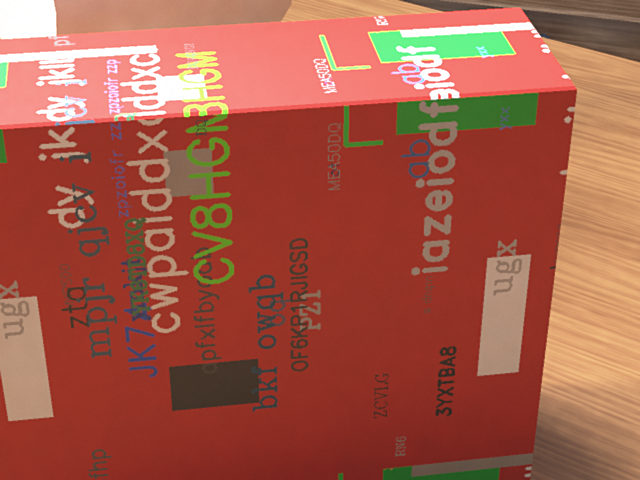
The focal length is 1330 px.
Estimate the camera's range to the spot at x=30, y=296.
roughly 386 mm

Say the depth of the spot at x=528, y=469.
roughly 455 mm

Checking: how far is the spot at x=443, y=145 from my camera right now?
roughly 379 mm

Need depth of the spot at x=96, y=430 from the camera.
roughly 416 mm

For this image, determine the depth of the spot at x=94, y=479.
roughly 427 mm

